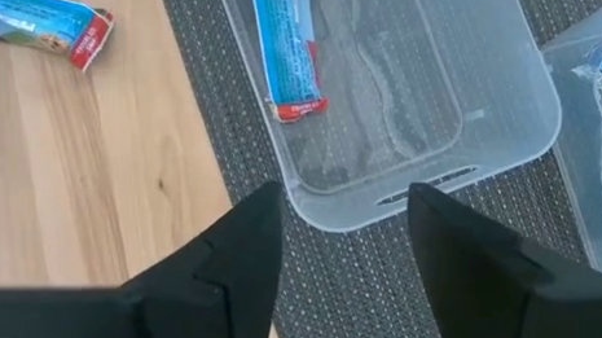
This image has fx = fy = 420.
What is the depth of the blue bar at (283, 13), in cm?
24.8
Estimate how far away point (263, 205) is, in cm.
9.1
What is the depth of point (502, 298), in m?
0.067
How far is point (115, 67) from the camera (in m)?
0.261
